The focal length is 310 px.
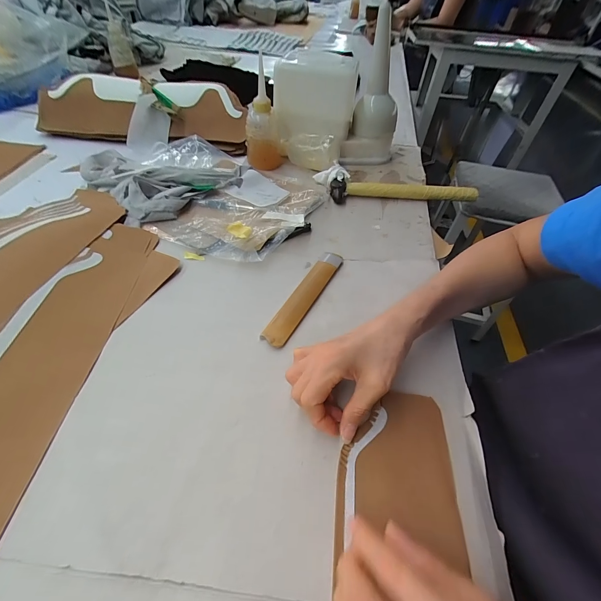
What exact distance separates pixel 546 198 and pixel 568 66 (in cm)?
48.6

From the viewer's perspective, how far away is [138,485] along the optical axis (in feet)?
0.82

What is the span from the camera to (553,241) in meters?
0.26

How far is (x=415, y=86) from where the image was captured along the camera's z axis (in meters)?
1.22

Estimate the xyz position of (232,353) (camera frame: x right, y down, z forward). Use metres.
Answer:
(-0.076, 0.059, 0.338)

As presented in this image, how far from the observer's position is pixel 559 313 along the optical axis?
1.098 feet

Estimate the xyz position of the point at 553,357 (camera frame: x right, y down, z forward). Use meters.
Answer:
(0.178, 0.040, 0.215)

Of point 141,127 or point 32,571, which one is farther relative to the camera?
point 141,127

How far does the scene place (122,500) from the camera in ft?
0.80

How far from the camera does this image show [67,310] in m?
0.36

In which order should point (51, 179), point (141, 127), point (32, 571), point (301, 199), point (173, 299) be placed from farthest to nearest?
point (141, 127) > point (51, 179) > point (301, 199) > point (173, 299) > point (32, 571)

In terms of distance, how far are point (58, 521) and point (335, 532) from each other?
0.21 meters

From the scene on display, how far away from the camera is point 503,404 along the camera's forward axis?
258mm

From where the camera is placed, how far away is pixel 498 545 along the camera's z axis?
23.9cm

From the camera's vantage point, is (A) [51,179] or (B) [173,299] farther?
(A) [51,179]

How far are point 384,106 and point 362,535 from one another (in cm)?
69.0

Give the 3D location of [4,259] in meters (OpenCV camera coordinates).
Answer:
(-0.391, -0.054, 0.403)

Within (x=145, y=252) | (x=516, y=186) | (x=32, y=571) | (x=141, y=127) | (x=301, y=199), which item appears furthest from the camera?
(x=516, y=186)

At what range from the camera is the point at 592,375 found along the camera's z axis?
0.19m

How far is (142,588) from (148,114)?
0.75 metres

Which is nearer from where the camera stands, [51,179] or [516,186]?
[51,179]

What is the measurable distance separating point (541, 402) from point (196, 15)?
2.52 meters

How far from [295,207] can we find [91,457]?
39.9 centimetres
